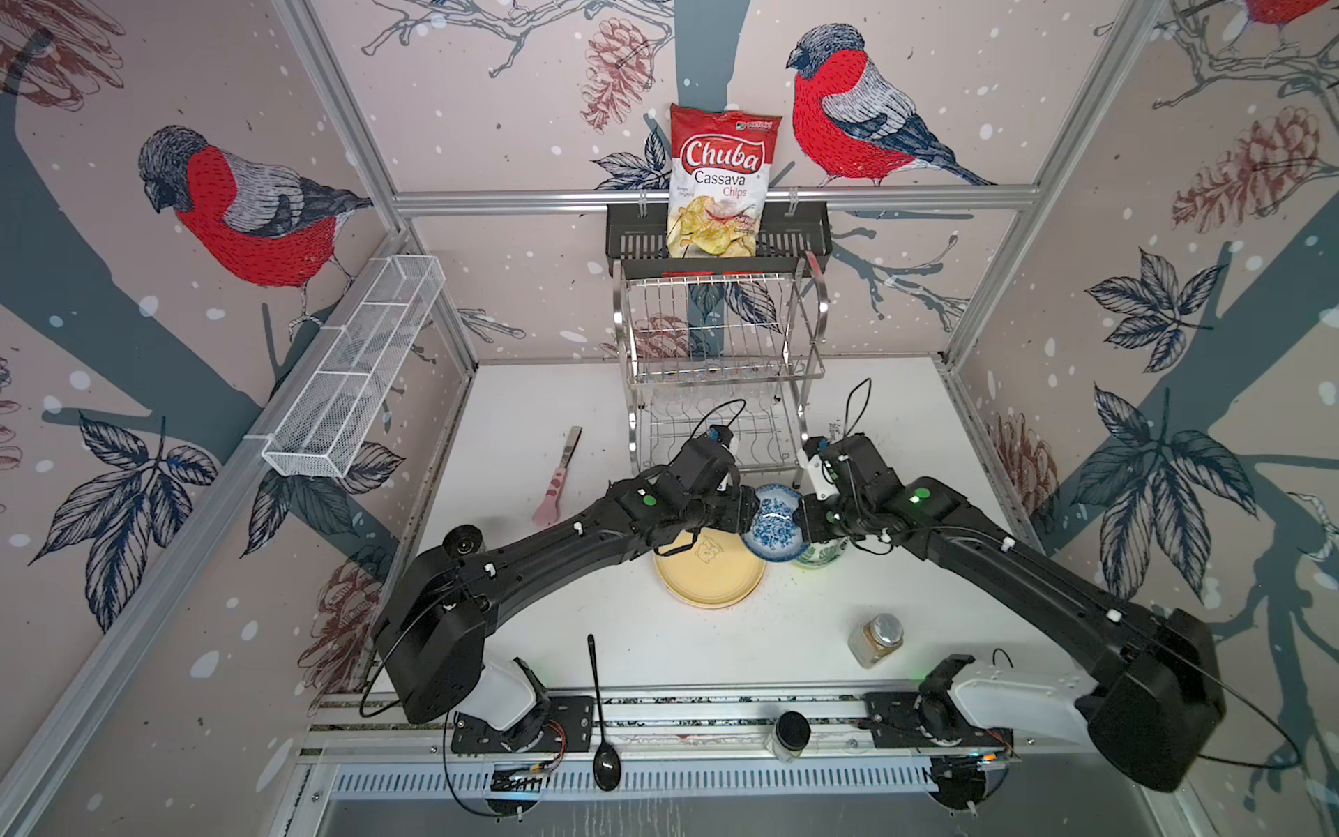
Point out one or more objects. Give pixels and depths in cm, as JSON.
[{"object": "white wire mesh basket", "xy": [321, 432], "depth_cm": 71.3}, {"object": "black lid jar on rail", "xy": [789, 736], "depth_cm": 64.7}, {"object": "black spoon", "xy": [607, 765], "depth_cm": 70.8}, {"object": "silver lid spice jar", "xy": [876, 639], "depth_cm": 72.7}, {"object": "red cassava chips bag", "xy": [720, 160], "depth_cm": 84.3}]
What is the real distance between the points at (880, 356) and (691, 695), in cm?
89.9
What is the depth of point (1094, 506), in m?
0.841
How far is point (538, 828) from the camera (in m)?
0.670
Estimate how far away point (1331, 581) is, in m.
0.535
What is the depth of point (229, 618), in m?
0.632
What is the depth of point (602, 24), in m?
0.774
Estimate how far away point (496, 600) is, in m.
0.440
